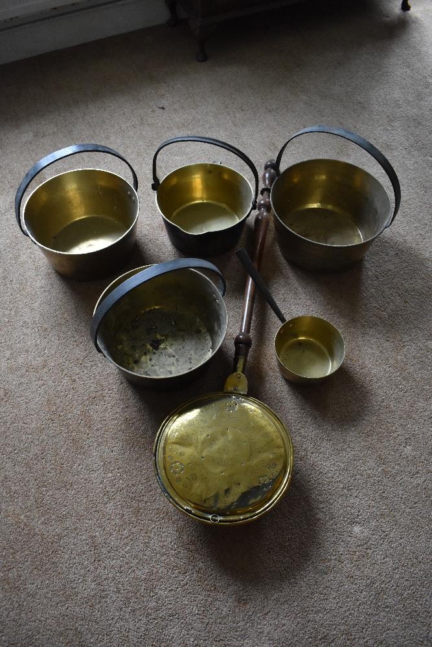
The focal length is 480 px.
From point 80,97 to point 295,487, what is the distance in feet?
6.24

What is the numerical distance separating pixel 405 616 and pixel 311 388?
1.93 ft

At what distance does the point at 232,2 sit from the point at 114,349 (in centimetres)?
172

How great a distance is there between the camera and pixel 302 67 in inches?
89.9

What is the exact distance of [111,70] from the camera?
89.2 inches

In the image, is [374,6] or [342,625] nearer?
[342,625]

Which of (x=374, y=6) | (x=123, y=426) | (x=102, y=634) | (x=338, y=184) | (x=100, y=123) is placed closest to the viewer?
(x=102, y=634)

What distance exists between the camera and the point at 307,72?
2268 mm

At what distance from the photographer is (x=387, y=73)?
2285 mm

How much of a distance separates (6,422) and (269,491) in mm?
758

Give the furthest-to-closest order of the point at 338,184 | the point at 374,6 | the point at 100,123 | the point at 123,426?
the point at 374,6 > the point at 100,123 > the point at 338,184 > the point at 123,426

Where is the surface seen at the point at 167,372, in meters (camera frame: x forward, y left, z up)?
(1.37, 0.14, -0.14)

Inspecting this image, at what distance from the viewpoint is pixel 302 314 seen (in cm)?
154

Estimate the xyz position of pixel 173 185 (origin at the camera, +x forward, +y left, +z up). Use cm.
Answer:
(168, 15, 49)

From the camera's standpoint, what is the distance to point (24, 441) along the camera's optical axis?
132 cm

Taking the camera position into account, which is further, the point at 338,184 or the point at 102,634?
the point at 338,184

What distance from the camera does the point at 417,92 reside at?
222 cm

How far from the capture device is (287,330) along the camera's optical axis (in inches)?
56.5

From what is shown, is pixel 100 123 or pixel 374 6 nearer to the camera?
pixel 100 123

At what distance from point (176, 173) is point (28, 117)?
0.89 m

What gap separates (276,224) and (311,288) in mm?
245

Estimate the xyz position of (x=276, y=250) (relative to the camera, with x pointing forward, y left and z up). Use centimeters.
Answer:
(167, -21, 26)

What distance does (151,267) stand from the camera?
43.6 inches
